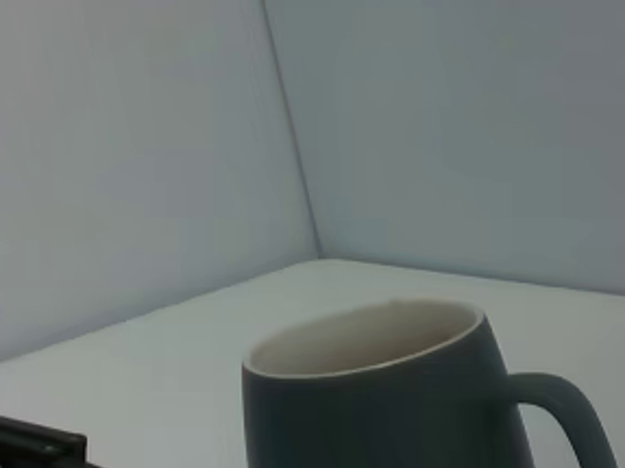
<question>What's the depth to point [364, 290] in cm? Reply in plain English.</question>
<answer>The depth of point [364, 290] is 91.0 centimeters.</answer>
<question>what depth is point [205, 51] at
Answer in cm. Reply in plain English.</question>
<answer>Point [205, 51] lies at roughly 98.0 centimeters from the camera.</answer>
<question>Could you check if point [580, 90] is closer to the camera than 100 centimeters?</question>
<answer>yes</answer>
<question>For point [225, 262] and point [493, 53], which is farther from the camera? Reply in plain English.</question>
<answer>Checking point [225, 262] against point [493, 53], the farther from the camera turns out to be point [225, 262].</answer>
